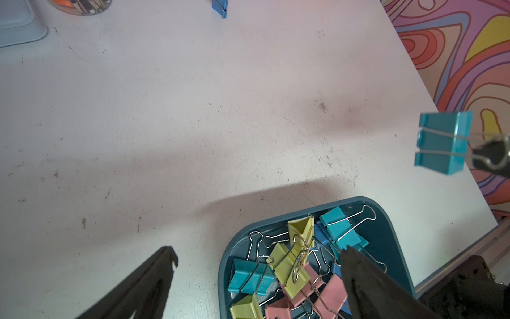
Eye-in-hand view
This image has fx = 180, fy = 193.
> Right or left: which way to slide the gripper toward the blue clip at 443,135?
I'm going with right.
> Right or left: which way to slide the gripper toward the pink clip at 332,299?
I'm going with right.
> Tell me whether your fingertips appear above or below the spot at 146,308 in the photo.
The fingertips appear above the spot at 146,308 in the photo.
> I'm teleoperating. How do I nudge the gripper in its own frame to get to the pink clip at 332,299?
Move the gripper 9.7 cm to the right, 16.7 cm down and 6.3 cm forward.
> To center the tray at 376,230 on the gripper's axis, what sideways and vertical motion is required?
The sideways and vertical offset from the gripper's axis to the tray at 376,230 is 17.9 cm to the right and 12.4 cm down.
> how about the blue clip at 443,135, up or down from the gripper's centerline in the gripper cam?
I'd say up.
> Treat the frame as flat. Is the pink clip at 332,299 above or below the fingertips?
In the frame, the pink clip at 332,299 is below the fingertips.
